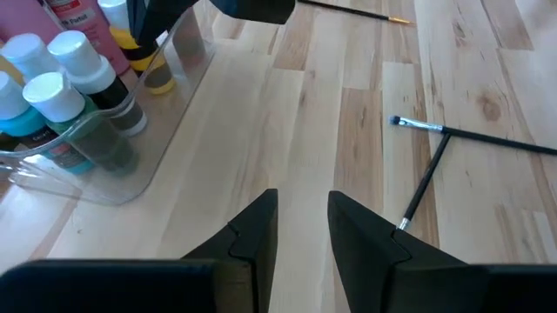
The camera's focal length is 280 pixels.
### Left of the end effector or right of it, where's the thin paintbrush at <364, 14>? Reply in plain English.
To reach the thin paintbrush at <364, 14>, the hand has to go right.

### left or right to line up w/ the white cap at <50, 95>? Reply in plain English.
With the gripper as reference, the white cap at <50, 95> sits to the left.

### Approach-axis distance from fingertips to the small yellow bottle at <140, 53>, please. Answer in centimeters. Round it. Reply in plain English.
Ignoring sideways offset, the small yellow bottle at <140, 53> is ahead of the fingertips along the tool axis by 19 centimetres.

### To center the gripper on the small yellow bottle at <140, 53>, go left or right? Reply in plain English.
Aligning the TCP with the small yellow bottle at <140, 53> requires a shift to the left.

### Need the vertical delta between the gripper's pointing axis and the small yellow bottle at <140, 53> in tool coordinates. Answer in centimeters. Round it. Reply in plain English.
In the eye-in-hand camera, the up/down gap between the gripper's aim and the small yellow bottle at <140, 53> is 6 centimetres up.

